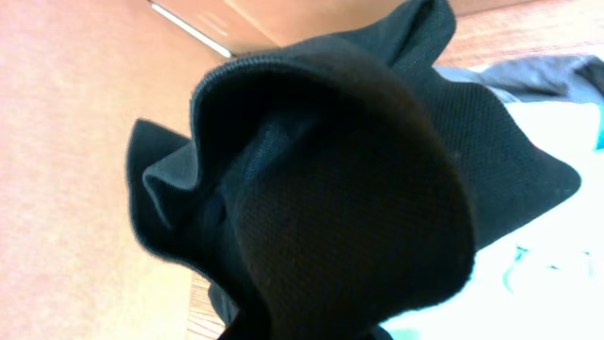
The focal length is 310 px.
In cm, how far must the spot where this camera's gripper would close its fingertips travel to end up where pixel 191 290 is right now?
42.3

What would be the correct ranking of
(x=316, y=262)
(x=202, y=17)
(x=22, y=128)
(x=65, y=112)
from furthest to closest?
(x=202, y=17) > (x=65, y=112) > (x=22, y=128) > (x=316, y=262)

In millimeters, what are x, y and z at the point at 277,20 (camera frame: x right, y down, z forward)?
(-30, -176, 357)

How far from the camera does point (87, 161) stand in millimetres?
337

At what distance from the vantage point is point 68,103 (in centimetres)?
32.0

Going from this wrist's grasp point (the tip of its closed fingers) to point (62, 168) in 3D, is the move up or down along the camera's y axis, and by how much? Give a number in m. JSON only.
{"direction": "up", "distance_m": 0.036}

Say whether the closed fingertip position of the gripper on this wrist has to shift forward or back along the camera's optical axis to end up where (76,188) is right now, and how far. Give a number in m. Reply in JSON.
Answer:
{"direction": "forward", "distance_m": 0.237}

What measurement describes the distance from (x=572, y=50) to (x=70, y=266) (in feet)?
1.82

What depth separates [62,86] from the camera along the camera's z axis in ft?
1.03

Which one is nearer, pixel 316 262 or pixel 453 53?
pixel 316 262

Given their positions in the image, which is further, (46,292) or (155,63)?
(155,63)

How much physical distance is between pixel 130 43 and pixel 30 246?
9.62 inches

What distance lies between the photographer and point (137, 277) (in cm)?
39.2

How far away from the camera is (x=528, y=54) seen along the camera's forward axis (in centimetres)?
29.8

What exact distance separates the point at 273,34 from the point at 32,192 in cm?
31.6

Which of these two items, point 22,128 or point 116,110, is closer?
point 22,128

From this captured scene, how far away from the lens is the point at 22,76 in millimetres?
292

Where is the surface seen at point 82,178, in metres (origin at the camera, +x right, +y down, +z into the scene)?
(-0.244, 0.008, 0.336)

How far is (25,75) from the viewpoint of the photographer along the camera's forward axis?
29.4 centimetres

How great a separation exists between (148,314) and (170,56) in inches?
13.61

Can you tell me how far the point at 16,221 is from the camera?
0.972ft

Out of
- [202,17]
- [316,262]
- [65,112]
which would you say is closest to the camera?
[316,262]

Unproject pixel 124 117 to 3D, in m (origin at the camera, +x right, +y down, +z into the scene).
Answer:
(-0.214, -0.064, 0.364)

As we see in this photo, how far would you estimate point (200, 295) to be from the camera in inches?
17.48

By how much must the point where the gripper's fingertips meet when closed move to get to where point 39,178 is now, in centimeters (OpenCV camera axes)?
(-26.6, -2.5, 21.1)

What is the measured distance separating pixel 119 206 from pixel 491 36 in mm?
458
